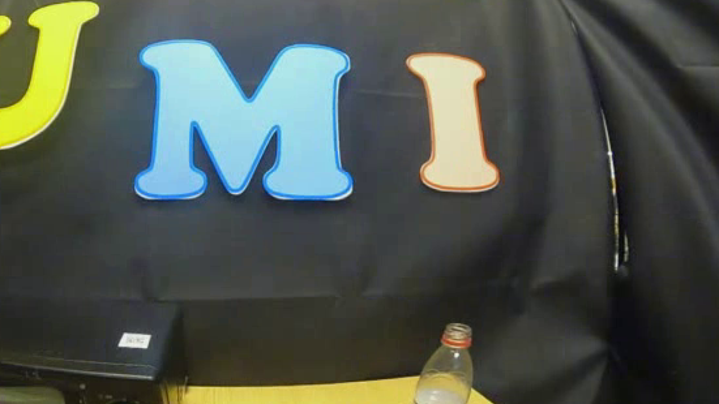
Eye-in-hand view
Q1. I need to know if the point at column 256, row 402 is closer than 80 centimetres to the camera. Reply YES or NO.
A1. YES

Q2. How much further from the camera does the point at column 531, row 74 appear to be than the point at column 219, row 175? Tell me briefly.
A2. By about 22.8 centimetres.

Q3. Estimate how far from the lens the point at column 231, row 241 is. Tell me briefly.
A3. Close to 58.3 centimetres.

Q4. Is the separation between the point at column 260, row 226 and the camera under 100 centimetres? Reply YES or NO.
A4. YES

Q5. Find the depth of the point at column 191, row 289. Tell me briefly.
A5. It's about 56.0 centimetres away.

